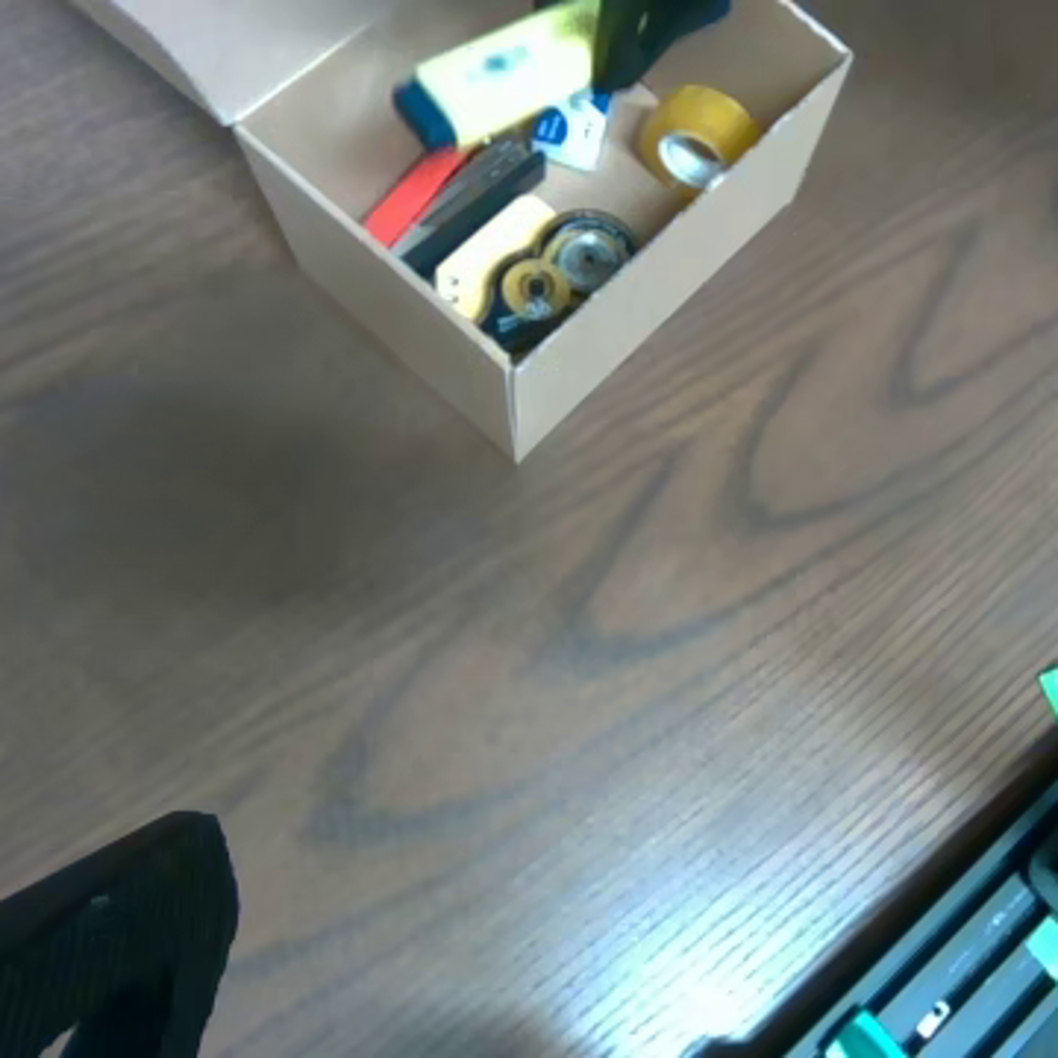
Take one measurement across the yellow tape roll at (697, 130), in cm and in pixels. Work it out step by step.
True span ≈ 4.6 cm
Edge pixels: (657, 171), (731, 101)
Apparent span = sqrt((731 - 657)^2 + (171 - 101)^2) = 102 px
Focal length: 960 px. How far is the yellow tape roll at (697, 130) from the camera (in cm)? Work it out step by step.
Distance from the camera = focal length * true span / apparent span = 960 * 4.6 / 102 = 43.3 cm
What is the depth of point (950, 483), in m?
0.43
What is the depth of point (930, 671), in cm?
41.1
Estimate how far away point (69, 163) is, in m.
0.43
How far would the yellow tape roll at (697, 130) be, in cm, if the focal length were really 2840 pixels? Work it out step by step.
Distance from the camera = focal length * true span / apparent span = 2840 * 4.6 / 102 = 128.1 cm
